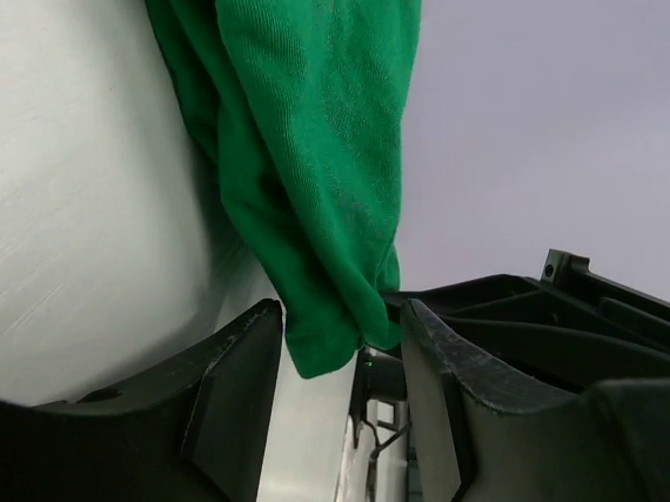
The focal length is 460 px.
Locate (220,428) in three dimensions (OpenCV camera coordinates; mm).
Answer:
(-23, 35, 92)

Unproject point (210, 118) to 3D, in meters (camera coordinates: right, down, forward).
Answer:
(-0.034, -0.036, 0.127)

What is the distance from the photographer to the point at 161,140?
111 millimetres

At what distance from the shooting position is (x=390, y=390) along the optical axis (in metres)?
0.635

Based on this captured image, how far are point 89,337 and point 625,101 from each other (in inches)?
30.94

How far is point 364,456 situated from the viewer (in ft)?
2.658

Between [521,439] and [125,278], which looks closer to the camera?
[521,439]

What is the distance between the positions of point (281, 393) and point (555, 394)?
0.595ft

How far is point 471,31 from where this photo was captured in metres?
0.664

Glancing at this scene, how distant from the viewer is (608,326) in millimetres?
163

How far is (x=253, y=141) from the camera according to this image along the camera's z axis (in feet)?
0.401

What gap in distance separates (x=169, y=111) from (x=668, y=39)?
0.762 meters

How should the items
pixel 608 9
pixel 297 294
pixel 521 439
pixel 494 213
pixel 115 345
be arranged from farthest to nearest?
pixel 494 213 → pixel 608 9 → pixel 297 294 → pixel 115 345 → pixel 521 439

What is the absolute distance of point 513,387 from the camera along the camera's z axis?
0.074 m

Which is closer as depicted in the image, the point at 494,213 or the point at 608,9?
the point at 608,9

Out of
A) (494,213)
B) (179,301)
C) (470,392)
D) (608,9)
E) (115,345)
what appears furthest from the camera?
(494,213)

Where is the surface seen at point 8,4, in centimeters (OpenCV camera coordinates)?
(-4.7, -3.5, 6.8)

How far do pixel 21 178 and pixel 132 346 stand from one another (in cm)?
4.4

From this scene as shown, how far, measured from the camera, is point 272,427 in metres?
0.217

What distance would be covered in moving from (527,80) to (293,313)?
68.0cm

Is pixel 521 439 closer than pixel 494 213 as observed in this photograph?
Yes

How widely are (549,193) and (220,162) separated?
28.94 inches

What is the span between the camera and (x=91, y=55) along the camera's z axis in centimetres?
8.5
